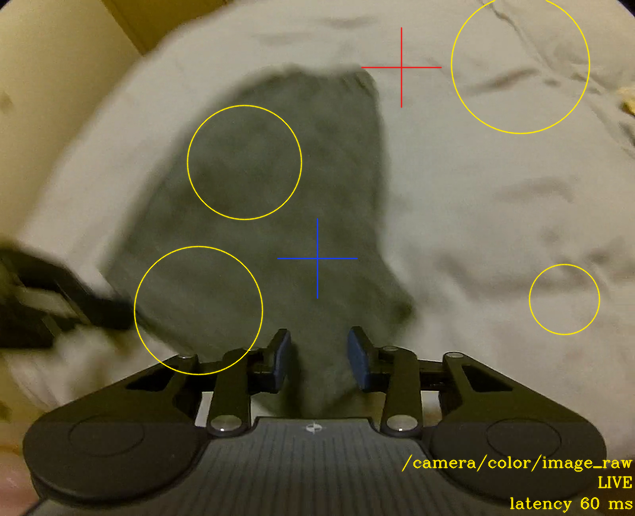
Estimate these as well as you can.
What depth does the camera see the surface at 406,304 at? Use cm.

17.4 centimetres

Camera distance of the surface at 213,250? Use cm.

21.5 centimetres

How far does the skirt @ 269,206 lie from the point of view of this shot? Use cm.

21.7 centimetres

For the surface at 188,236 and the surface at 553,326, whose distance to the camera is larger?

the surface at 188,236

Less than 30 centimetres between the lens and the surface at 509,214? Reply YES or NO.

YES

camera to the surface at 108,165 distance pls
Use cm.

45.5 centimetres

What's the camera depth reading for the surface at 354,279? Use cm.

18.4 centimetres

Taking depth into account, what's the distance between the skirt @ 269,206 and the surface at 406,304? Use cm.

12.0 centimetres

